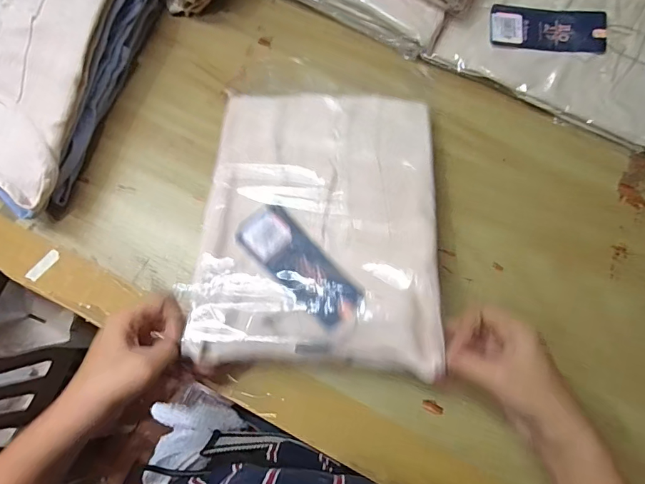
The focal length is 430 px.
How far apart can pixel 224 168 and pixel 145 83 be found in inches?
6.43

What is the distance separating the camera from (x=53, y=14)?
1.309 ft

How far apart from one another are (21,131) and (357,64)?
33.5cm

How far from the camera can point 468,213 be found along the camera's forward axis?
0.43 m

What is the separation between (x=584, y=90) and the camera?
1.450 feet

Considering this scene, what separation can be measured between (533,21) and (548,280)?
0.905 ft

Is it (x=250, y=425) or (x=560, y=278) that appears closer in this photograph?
(x=560, y=278)

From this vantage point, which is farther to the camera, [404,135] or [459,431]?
[404,135]

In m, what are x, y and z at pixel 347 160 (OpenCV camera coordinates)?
(0.024, -0.078, 0.413)

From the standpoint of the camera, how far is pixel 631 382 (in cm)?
37.5

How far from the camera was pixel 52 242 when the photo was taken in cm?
42.5

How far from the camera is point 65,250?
1.384 ft

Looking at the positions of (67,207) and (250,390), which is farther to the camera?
(67,207)

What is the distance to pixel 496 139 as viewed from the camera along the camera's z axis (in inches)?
17.42

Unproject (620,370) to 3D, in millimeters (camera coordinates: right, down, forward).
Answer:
(262, 112, 378)

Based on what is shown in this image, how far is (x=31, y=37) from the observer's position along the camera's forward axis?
0.40m

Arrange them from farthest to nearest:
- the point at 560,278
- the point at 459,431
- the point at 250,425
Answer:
the point at 250,425
the point at 560,278
the point at 459,431

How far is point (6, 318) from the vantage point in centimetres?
85.5

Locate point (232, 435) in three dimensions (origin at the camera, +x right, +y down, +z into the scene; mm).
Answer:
(-92, 198, 440)

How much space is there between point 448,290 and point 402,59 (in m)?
0.26

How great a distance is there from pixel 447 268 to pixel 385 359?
0.12 m

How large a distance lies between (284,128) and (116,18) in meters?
0.21

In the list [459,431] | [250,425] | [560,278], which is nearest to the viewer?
[459,431]
